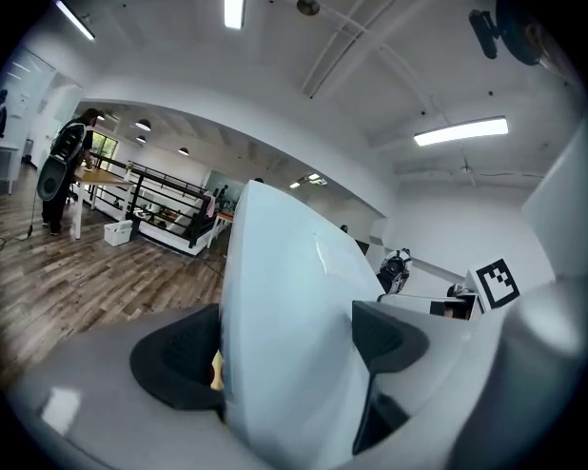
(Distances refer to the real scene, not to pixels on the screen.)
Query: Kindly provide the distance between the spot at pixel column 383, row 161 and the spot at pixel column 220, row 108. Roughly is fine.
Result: roughly 3.5 m
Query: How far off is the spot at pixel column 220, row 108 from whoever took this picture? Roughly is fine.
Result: 1.7 m or so.
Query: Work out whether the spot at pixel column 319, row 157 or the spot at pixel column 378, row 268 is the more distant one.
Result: The more distant is the spot at pixel column 378, row 268.
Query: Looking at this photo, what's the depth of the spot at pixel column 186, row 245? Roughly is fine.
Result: Maybe 2.1 m.
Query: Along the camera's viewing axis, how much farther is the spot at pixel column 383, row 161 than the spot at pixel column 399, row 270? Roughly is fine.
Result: My estimate is 0.6 m.
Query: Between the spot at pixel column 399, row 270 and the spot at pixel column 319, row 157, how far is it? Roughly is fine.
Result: About 2.5 m apart.
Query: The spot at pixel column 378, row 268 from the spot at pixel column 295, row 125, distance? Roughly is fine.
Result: roughly 3.5 m
